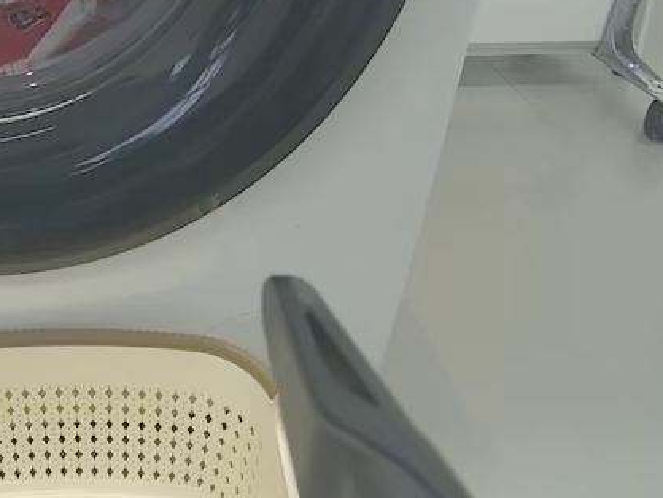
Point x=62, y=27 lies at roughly 44.5 centimeters from the camera.
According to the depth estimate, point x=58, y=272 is 49.2 centimeters from the camera.
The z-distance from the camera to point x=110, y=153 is 41.4 centimeters.
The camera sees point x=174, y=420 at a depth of 55.5 centimeters.
